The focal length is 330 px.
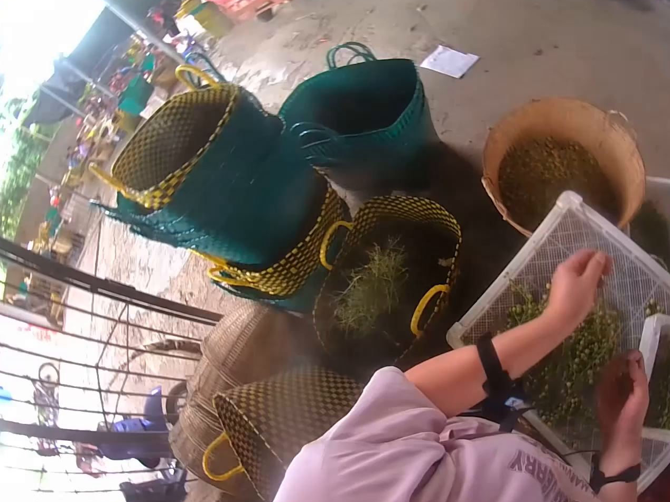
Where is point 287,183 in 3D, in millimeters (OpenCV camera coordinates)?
(-166, -230, 1095)

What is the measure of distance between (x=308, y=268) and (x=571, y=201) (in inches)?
37.59

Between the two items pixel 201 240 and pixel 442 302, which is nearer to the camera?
pixel 201 240

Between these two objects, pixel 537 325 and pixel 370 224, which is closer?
pixel 537 325

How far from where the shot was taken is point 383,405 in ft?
0.94

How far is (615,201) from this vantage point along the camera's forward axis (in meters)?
0.96

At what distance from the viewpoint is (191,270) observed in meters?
2.78

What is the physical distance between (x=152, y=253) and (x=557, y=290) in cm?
413.0

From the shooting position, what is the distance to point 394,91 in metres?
1.22

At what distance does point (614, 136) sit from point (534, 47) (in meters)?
1.35

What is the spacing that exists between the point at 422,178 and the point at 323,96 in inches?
27.69

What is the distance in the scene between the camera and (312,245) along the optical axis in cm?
114.8

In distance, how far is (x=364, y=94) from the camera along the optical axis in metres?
1.31

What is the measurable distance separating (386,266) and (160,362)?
276.3 cm

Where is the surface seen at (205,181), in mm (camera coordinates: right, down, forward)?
(-345, -184, 799)

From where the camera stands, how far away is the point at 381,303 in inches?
44.41

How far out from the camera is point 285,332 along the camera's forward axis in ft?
4.68

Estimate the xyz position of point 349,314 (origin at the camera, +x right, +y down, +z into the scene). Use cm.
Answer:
(5.3, 24.4, 122.5)

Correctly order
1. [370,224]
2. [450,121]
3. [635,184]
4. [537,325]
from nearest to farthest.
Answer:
[537,325], [635,184], [370,224], [450,121]

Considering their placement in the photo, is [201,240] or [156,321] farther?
[156,321]

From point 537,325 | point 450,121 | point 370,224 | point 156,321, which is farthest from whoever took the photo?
point 156,321

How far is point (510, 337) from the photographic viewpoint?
1.112ft

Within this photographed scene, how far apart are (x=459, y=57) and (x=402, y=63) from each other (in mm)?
1009
